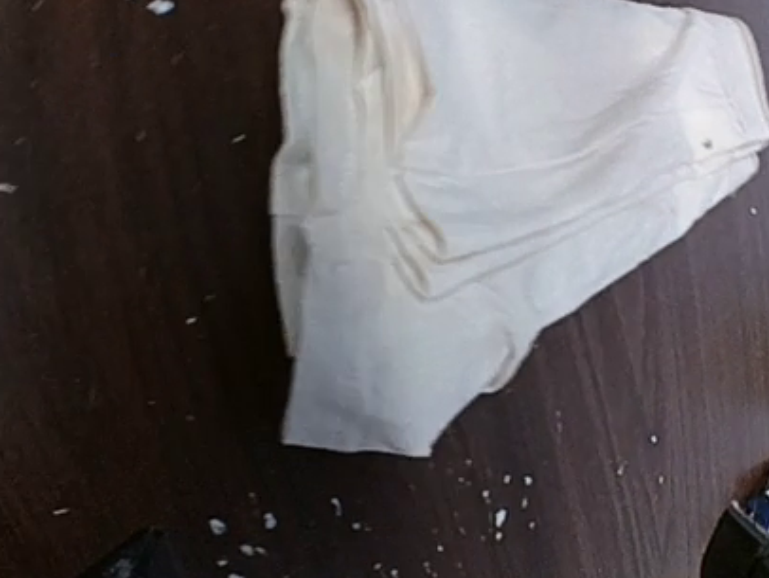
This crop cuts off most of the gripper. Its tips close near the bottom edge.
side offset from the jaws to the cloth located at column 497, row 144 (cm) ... right by 1.4
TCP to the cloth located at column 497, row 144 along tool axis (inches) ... 4.0
